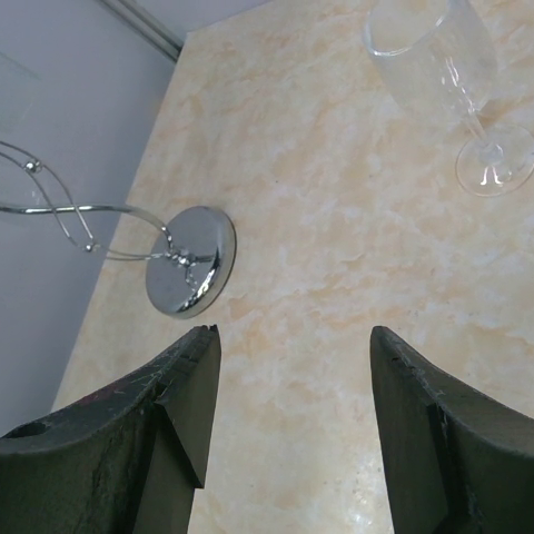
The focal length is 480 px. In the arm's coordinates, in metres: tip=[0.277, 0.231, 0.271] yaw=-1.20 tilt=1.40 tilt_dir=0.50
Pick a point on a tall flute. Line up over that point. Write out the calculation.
Tall flute: at (455, 67)
Spot straight below the gripper: (515, 439)
Error right in the picture ≈ 0.045 m (as if seen from straight overhead; perspective puts the point's pixel left of the landing spot)
Error up in the picture ≈ 0.190 m
Picture right, in the arm's axes = (cos(yaw), sin(yaw)) = (cos(-1.20), sin(-1.20)) = (0.362, -0.932)
Picture up, in the arm's axes = (-sin(yaw), cos(yaw)) = (0.932, 0.362)
Move = error right * picture right + error up * picture up = 0.045 * (0.362, -0.932) + 0.190 * (0.932, 0.362) = (0.193, 0.027) m
Goal = tip + move = (0.277, 0.231) + (0.193, 0.027) = (0.470, 0.258) m
Distance to move = sqrt(0.193^2 + 0.027^2) = 0.195 m
Lined up before the move (within 0.02 m)? 0.195 >= 0.02, so no
